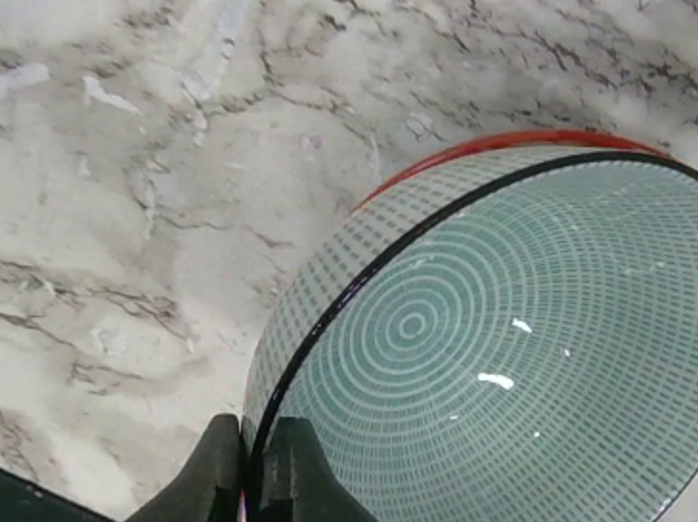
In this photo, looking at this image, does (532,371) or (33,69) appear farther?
(33,69)

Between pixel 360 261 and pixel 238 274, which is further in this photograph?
pixel 238 274

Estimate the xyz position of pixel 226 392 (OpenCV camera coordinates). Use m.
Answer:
(-0.047, 0.050, 0.281)

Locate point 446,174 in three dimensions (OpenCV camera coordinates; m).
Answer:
(0.016, -0.014, 0.130)

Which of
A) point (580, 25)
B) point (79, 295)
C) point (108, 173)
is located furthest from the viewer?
point (79, 295)

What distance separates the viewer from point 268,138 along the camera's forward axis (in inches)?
9.35

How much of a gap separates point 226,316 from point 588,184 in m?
0.154

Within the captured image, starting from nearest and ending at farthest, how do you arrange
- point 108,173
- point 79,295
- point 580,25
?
point 580,25
point 108,173
point 79,295

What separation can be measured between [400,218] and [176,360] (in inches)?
6.99

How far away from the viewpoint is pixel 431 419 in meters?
0.183

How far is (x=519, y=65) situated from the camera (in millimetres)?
223

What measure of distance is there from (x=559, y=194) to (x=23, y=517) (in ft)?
0.933

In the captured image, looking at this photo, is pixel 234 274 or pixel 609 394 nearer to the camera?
pixel 609 394

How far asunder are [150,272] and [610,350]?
155 mm

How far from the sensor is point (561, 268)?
170 millimetres

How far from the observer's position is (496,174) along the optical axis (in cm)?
12.4

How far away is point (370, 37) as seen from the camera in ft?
0.730

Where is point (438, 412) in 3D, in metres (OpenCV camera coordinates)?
(0.022, 0.037, 0.183)

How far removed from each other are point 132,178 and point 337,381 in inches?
4.73

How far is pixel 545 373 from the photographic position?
0.186 metres

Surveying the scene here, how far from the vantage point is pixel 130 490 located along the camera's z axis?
0.308 m

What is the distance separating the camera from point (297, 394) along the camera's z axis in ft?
0.500

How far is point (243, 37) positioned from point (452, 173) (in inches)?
4.63
